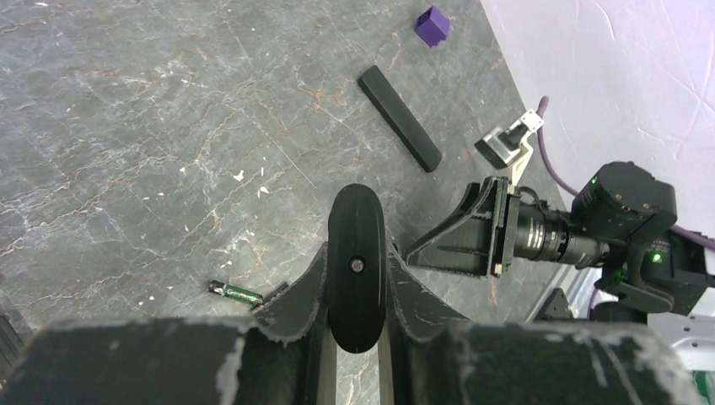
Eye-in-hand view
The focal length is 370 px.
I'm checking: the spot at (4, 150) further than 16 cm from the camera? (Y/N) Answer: Y.
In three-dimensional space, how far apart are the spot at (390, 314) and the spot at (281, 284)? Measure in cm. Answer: approx 26 cm
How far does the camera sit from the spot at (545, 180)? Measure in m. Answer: I'd say 0.70 m.
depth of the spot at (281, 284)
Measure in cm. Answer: Close to 32 cm.
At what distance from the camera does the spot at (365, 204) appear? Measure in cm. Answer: It's roughly 9 cm from the lens.
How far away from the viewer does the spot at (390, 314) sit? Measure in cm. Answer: About 8 cm.
